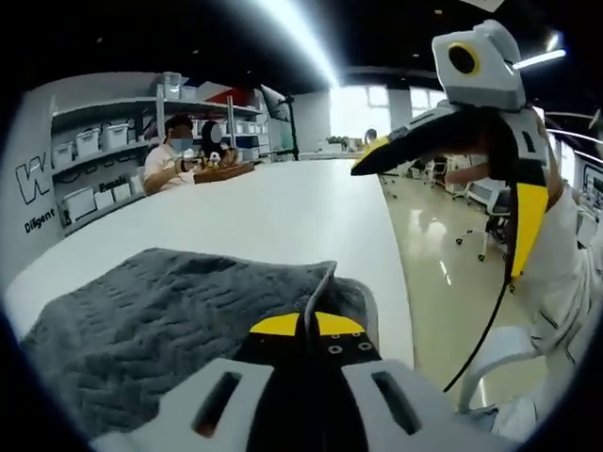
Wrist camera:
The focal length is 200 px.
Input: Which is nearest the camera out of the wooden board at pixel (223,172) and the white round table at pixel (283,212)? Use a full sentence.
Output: When the wooden board at pixel (223,172) and the white round table at pixel (283,212) are compared by distance to the camera, the closer is the white round table.
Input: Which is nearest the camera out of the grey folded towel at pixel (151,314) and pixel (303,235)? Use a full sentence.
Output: When the grey folded towel at pixel (151,314) and pixel (303,235) are compared by distance to the camera, the closer is the grey folded towel at pixel (151,314).
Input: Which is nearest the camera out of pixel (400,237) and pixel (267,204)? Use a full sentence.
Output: When pixel (400,237) and pixel (267,204) are compared by distance to the camera, the closer is pixel (267,204).
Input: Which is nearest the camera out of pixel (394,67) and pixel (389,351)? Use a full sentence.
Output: When pixel (394,67) and pixel (389,351) are compared by distance to the camera, the closer is pixel (389,351).
